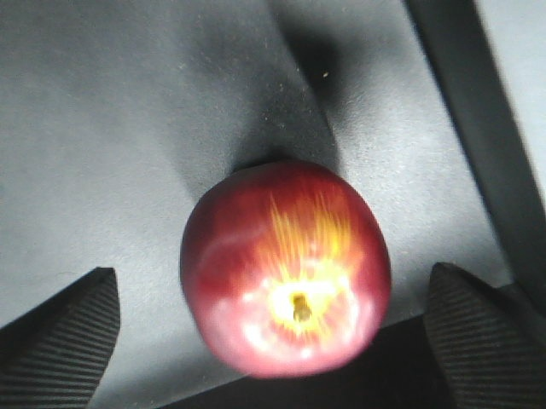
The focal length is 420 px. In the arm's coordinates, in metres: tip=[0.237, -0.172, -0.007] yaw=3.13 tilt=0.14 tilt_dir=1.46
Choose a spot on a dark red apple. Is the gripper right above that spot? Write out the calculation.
Dark red apple: at (287, 269)
Going straight down, the gripper lands at: (274, 291)
Gap right in the image ~ 0.003 m
Gap up in the image ~ 0.007 m
Image right, in the arm's axes = (cos(yaw), sin(yaw)) = (cos(3.13), sin(3.13)) = (-1.000, 0.012)
Image up, in the arm's axes = (-sin(yaw), cos(yaw)) = (-0.012, -1.000)
Move = gap right * image right + gap up * image up = 0.003 * (-1.000, 0.012) + 0.007 * (-0.012, -1.000) = (-0.003, -0.007) m
Target = tip + move = (0.237, -0.172) + (-0.003, -0.007) = (0.234, -0.179) m
Length of the move = sqrt((-0.003)**2 + (-0.007)**2) = 0.008 m
Lined up (within 0.02 m)? 0.008 < 0.02, so yes
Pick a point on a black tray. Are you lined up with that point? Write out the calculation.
Black tray: at (127, 129)
Going straight down, the gripper lands at: (274, 291)
Gap right in the image ~ -0.063 m
Gap up in the image ~ 0.020 m
Image right, in the arm's axes = (cos(yaw), sin(yaw)) = (cos(3.13), sin(3.13)) = (-1.000, 0.012)
Image up, in the arm's axes = (-sin(yaw), cos(yaw)) = (-0.012, -1.000)
Move = gap right * image right + gap up * image up = -0.063 * (-1.000, 0.012) + 0.020 * (-0.012, -1.000) = (0.063, -0.021) m
Target = tip + move = (0.237, -0.172) + (0.063, -0.021) = (0.300, -0.193) m
Length of the move = sqrt(0.063**2 + (-0.021)**2) = 0.066 m
Lined up (within 0.02 m)? 0.066 >= 0.02, so no
